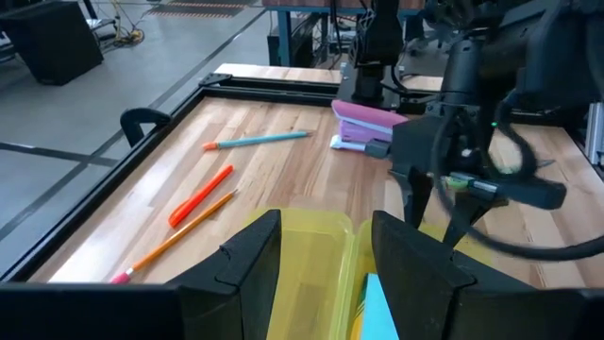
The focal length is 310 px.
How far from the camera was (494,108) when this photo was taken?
0.892 ft

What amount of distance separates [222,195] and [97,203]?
183 millimetres

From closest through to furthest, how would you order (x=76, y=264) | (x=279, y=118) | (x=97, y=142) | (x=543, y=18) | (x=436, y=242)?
(x=436, y=242)
(x=543, y=18)
(x=76, y=264)
(x=279, y=118)
(x=97, y=142)

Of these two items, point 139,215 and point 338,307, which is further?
point 139,215

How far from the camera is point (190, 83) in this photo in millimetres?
2792

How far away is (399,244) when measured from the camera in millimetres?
82

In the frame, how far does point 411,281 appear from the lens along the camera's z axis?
76 mm

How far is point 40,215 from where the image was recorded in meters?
1.64

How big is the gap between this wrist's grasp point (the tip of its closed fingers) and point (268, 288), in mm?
36

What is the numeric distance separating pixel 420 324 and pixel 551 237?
416 millimetres

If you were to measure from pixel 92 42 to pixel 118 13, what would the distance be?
1.24 m

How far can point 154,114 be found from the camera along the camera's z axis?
1.874ft

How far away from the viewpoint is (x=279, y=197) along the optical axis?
450 mm

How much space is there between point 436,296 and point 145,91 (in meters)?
3.14

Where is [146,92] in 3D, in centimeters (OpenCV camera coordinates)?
(-141.0, -72.4, 272.1)

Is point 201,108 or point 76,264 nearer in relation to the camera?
point 76,264

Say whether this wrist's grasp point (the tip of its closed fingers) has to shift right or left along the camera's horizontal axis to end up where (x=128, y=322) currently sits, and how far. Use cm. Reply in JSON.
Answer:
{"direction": "left", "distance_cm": 3.0}

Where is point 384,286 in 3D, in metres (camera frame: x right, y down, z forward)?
(0.025, 0.035, 0.093)

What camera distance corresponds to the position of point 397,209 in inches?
16.63

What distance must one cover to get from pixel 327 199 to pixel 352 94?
263mm

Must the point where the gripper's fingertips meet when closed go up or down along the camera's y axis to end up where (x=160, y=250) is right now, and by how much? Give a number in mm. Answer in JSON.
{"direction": "down", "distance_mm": 79}

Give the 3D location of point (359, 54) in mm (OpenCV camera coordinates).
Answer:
(99, -213, 548)

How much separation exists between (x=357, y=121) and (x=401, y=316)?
427mm

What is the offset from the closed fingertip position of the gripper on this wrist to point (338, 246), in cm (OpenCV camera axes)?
(3.3, 7.3, 27.2)

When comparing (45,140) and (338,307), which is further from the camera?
(45,140)

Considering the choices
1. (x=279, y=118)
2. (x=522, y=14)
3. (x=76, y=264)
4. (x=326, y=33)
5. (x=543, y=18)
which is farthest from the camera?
(x=326, y=33)

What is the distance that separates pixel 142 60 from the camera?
10.706 ft
